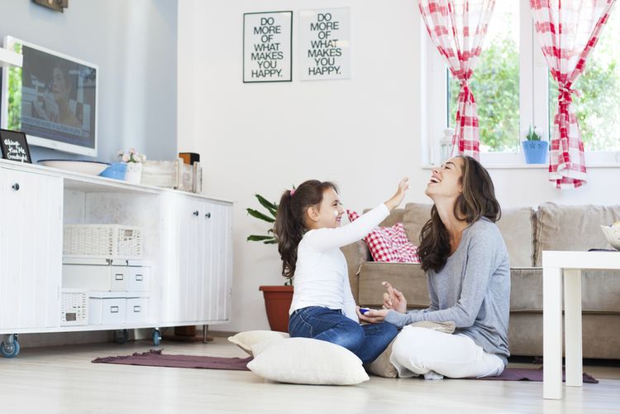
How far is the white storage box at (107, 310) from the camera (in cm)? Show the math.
Edges: (88, 309), (125, 309)
Real size ≈ 18.2 cm
Size in pixels = 125 − 88 = 37 px
Focal length ≈ 840 px
Depth = focal length × real size / size in pixels = 840 × 18.2 / 37 = 413.2 cm
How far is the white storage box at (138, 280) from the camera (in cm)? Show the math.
Edges: (136, 265), (137, 292)
Real size ≈ 13.9 cm
Size in pixels = √((137 − 136)² + (292 − 265)²) = 27 px
Depth = focal length × real size / size in pixels = 840 × 13.9 / 27 = 432.4 cm
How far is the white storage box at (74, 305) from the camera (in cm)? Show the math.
Edges: (74, 289), (74, 326)
Real size ≈ 16.6 cm
Size in pixels = 326 − 289 = 37 px
Depth = focal length × real size / size in pixels = 840 × 16.6 / 37 = 376.9 cm
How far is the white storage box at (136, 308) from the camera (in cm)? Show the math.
Edges: (136, 297), (136, 322)
Real size ≈ 12.9 cm
Size in pixels = 322 − 297 = 25 px
Depth = focal length × real size / size in pixels = 840 × 12.9 / 25 = 433.4 cm
